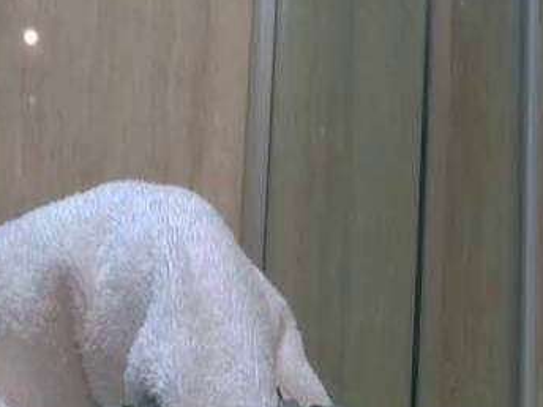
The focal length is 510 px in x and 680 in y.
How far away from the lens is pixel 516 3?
20.05 inches

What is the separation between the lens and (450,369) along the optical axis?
0.504m

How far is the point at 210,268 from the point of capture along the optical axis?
17.5 centimetres

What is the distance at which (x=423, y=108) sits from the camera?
551 mm

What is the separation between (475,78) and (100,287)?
1.457 ft

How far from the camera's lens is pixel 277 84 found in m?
0.866

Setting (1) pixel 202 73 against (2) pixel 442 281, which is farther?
(1) pixel 202 73

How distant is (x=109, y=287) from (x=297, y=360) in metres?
0.071

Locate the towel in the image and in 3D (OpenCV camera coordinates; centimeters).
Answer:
(73, 344), at (-6.9, 3.7, 17.0)

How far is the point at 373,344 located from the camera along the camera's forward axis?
586 mm

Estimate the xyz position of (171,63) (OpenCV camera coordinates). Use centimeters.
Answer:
(-16.7, -17.4, 84.0)

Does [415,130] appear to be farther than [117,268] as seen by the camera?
Yes

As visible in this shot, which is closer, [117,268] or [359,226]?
[117,268]

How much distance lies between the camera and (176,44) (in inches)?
33.31

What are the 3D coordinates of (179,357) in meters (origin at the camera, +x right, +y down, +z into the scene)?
(-0.029, 0.037, 0.159)

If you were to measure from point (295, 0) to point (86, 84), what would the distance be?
0.363 m

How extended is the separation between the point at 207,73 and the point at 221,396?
746 millimetres

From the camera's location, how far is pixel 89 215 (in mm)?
182
